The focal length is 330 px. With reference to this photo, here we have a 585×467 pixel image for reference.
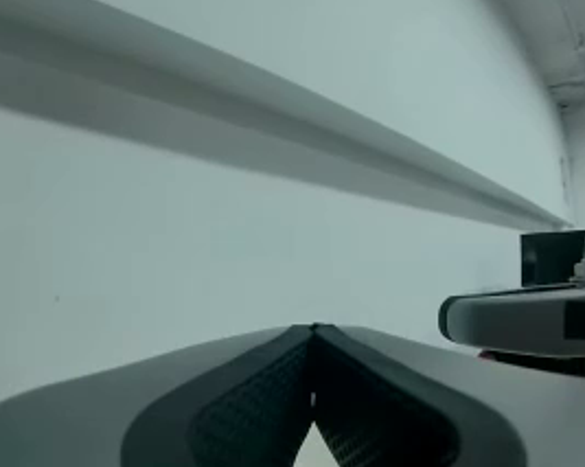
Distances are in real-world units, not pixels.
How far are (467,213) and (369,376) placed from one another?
1629 millimetres

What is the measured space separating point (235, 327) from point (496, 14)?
2.613m

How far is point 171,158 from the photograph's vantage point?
624mm

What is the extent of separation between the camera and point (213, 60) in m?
0.535

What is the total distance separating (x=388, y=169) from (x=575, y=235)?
91.5 cm

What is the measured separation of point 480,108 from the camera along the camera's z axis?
131.9 centimetres

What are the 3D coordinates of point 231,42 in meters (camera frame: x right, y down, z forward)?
(-0.114, -0.331, 0.515)

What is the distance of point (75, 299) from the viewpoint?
0.530 meters

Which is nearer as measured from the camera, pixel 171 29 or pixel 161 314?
pixel 171 29

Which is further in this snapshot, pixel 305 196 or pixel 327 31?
pixel 305 196

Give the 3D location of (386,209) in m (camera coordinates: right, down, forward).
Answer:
(0.309, -0.073, 1.064)

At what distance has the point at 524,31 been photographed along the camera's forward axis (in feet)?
7.600

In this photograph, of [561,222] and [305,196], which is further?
[561,222]

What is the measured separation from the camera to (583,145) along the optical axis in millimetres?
3511

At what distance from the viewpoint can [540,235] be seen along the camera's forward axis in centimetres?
128.9

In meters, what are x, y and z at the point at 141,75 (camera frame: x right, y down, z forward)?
(-0.301, -0.294, 0.565)

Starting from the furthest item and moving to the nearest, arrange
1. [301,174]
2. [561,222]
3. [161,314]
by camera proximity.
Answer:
[561,222], [301,174], [161,314]

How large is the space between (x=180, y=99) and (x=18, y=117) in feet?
1.000

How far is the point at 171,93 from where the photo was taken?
609 millimetres

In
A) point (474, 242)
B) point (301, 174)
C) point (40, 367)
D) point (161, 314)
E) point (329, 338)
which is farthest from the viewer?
point (474, 242)

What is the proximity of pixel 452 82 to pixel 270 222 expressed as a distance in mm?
949

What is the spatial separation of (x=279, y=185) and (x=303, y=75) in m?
0.270

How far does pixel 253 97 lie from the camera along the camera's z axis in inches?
27.29
